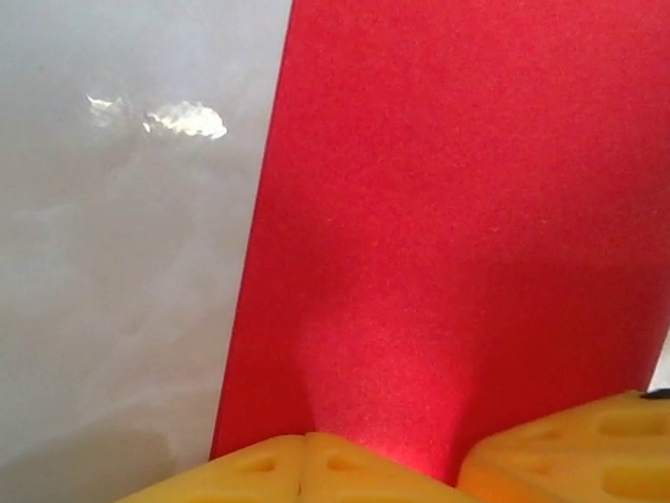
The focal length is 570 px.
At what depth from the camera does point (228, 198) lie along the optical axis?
0.07m

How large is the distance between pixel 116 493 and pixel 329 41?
0.07 meters

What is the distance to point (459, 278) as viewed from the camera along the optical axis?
97 millimetres

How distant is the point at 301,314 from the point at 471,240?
0.107ft

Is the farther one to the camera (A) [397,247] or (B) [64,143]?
(A) [397,247]

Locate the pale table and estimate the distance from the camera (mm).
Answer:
[31, 265], 60 mm

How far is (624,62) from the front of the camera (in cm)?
10.3

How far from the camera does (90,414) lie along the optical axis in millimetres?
69

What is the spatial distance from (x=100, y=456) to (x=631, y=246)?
0.11m

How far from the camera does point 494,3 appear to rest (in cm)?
8.4

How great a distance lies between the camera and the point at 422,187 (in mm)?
87

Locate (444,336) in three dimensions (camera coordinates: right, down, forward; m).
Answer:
(0.019, 0.015, 0.099)

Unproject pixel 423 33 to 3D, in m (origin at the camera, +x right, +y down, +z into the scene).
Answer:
(0.012, -0.030, 0.079)

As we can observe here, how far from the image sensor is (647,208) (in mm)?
120

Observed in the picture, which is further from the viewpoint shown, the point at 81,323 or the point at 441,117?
the point at 441,117

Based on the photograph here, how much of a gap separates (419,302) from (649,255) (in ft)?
0.20

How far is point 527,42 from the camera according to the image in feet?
0.29

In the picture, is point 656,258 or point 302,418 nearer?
point 302,418
